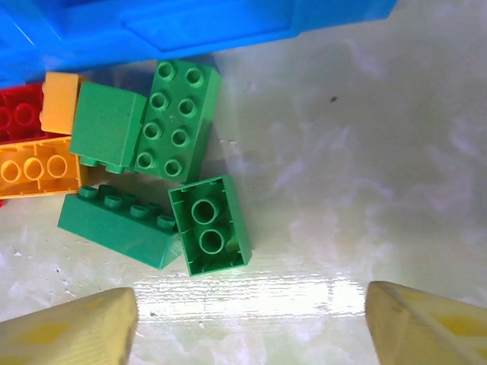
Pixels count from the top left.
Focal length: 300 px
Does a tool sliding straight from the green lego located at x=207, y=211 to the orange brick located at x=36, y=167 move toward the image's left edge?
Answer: yes
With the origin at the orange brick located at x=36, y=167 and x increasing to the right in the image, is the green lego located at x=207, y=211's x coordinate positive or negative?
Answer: positive
